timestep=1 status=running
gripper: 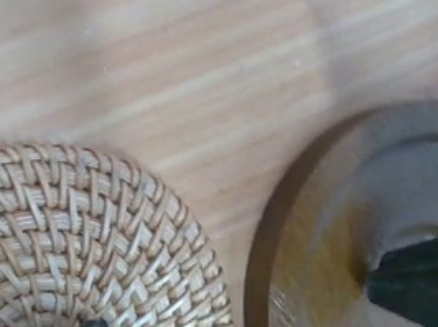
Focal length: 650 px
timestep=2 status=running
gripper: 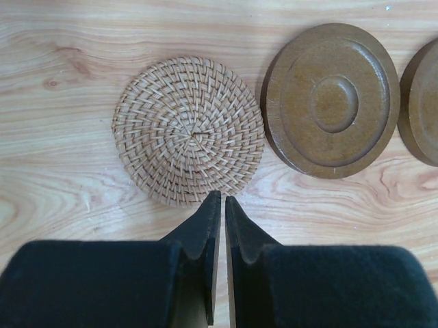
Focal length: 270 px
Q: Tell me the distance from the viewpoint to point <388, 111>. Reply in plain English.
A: Judging by eye, point <388, 111> is 201 mm from the camera.
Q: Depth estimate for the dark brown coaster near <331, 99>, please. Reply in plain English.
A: The distance between the lens and the dark brown coaster near <331, 99> is 194 mm.
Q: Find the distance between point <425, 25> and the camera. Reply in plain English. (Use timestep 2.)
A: Seen from the camera, point <425, 25> lies at a depth of 209 mm.
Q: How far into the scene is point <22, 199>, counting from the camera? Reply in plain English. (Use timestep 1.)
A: Along the camera's viewing axis, point <22, 199> is 137 mm out.
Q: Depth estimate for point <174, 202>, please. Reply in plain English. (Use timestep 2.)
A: Seen from the camera, point <174, 202> lies at a depth of 183 mm.
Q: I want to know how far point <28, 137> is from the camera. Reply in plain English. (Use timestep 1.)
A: Seen from the camera, point <28, 137> lies at a depth of 144 mm.
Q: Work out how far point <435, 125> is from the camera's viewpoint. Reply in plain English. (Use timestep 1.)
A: Seen from the camera, point <435, 125> lies at a depth of 193 mm.
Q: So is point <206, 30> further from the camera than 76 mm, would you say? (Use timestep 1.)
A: yes
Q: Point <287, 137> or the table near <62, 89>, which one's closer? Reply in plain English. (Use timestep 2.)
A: Depth-wise, of the table near <62, 89> and point <287, 137>, the nearer is the table near <62, 89>.
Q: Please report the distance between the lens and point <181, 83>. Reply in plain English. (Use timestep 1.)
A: The depth of point <181, 83> is 164 mm.
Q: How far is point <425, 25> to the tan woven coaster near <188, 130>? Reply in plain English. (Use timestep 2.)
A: Point <425, 25> and the tan woven coaster near <188, 130> sit about 206 mm from each other.
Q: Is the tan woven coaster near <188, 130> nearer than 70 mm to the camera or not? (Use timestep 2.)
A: no
